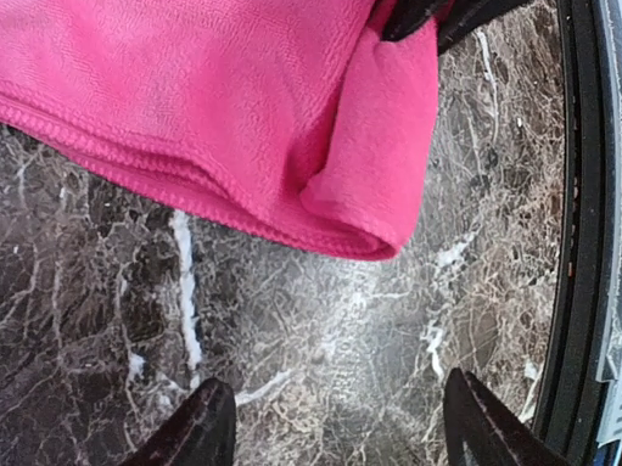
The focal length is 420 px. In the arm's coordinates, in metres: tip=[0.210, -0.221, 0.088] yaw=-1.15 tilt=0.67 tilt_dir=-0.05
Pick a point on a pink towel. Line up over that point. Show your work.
Pink towel: pixel (174, 33)
Going straight down, the gripper lands at: (276, 336)
Gap right in the image ≈ -0.045 m
Gap up in the image ≈ 0.121 m
Image right, in the arm's axes = (cos(yaw), sin(yaw)) = (cos(-1.15), sin(-1.15)) = (0.408, -0.913)
Image up, in the arm's axes = (-sin(yaw), cos(yaw)) = (0.913, 0.408)
Move = gap right · image right + gap up · image up = -0.045 · (0.408, -0.913) + 0.121 · (0.913, 0.408) = (0.092, 0.090) m
Target = tip + move = (0.210, -0.221) + (0.092, 0.090) = (0.302, -0.131) m
Length of the move = √(0.092² + 0.090²) = 0.129 m
Lined up before the move (within 0.02 m)? 0.129 ≥ 0.02, so no
